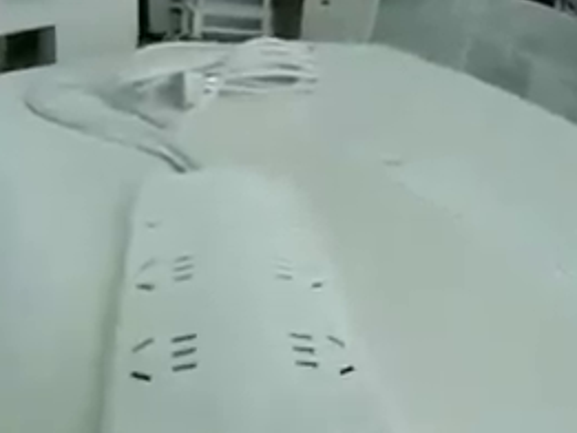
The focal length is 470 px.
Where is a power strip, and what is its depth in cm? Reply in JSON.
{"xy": [237, 394], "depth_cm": 13.7}
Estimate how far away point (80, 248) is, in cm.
23.7
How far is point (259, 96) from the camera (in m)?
0.474
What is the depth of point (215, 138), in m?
0.364
